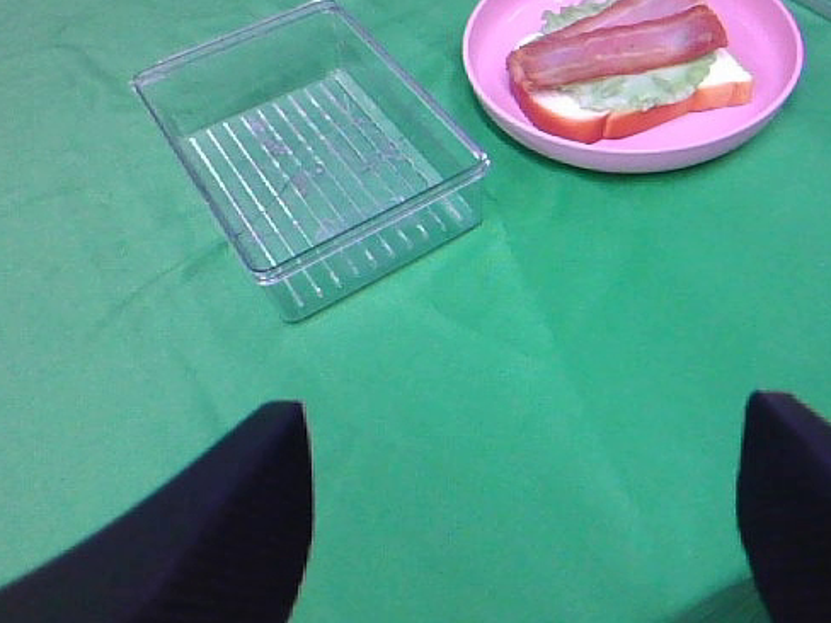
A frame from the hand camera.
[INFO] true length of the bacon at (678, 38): 136 millimetres
